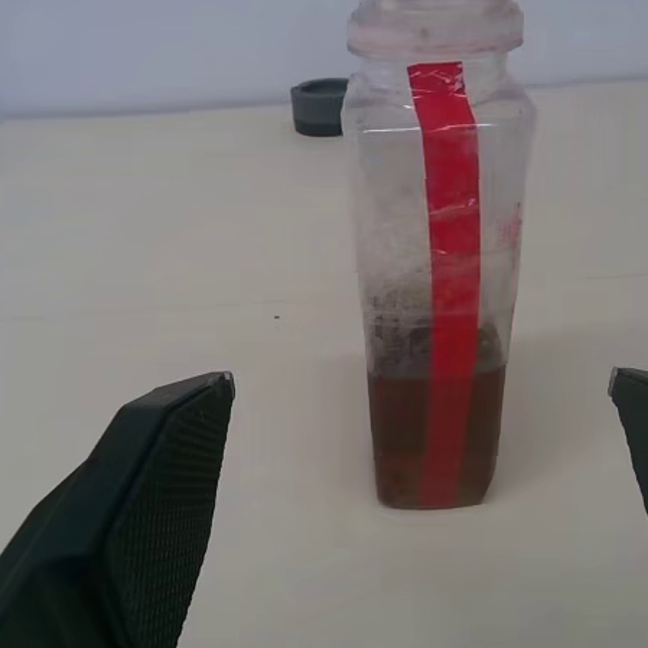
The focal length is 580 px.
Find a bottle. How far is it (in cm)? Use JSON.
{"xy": [438, 116], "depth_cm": 13.4}
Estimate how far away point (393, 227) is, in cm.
14.8
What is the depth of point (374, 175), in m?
0.142
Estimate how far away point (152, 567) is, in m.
0.067
